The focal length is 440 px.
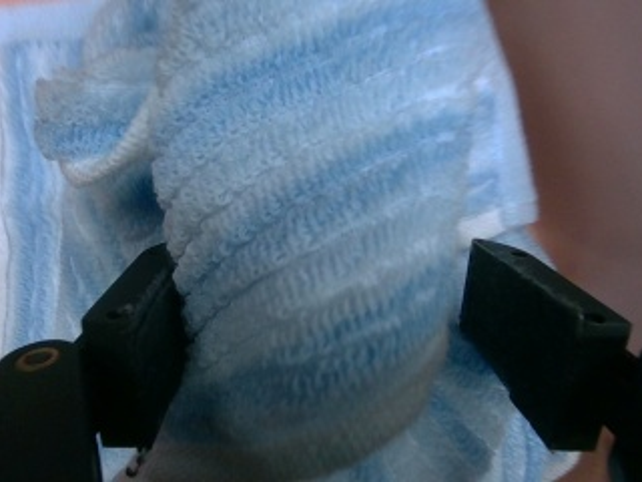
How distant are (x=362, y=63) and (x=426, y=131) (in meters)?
0.016

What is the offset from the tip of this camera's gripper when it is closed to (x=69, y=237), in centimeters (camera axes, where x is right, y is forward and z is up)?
(-7.9, 1.4, 0.8)

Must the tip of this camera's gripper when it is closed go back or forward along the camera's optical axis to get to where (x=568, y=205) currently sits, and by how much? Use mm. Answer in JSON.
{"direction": "forward", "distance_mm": 40}

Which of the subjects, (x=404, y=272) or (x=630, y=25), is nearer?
(x=404, y=272)

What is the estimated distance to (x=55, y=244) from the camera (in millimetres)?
129

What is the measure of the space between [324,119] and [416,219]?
0.90 inches

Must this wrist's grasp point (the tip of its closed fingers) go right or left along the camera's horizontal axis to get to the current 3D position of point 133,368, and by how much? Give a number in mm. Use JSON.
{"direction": "left", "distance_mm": 31}

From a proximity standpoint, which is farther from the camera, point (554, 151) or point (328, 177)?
point (554, 151)

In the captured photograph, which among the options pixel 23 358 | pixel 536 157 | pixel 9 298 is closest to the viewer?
pixel 23 358

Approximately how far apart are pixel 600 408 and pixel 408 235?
4.0 cm

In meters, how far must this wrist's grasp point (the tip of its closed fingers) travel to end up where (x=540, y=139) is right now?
0.093

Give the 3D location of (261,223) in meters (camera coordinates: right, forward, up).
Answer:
(-0.010, 0.071, 0.003)

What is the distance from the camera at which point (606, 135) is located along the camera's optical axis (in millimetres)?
156

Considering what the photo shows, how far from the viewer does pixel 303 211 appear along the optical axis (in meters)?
0.071

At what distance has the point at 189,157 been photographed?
7.3 centimetres

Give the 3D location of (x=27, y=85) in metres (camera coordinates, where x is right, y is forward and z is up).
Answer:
(-0.092, 0.129, 0.048)

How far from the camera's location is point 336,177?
0.071 meters

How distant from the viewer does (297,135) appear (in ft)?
0.233

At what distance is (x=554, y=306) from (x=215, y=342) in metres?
0.057

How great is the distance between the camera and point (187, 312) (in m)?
0.079

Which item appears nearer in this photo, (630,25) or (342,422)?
(342,422)

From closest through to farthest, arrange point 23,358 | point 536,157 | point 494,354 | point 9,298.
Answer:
point 23,358 → point 494,354 → point 9,298 → point 536,157

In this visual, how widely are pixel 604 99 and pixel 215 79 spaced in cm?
14.4

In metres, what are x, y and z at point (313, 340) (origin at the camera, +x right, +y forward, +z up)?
(-0.001, 0.069, -0.016)

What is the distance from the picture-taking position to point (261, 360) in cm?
7.1

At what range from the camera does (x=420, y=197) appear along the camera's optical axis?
7.5 centimetres

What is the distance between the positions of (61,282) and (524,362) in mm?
127
